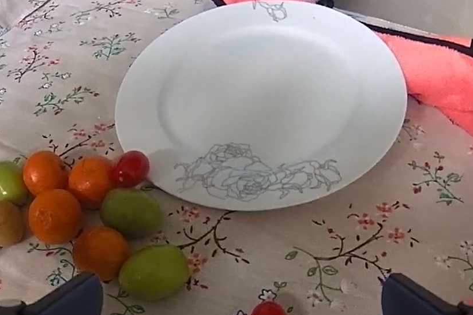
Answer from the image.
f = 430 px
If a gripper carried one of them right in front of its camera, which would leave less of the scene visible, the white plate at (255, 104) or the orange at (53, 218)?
The white plate.

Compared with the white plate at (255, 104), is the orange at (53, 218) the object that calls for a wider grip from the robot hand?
No.

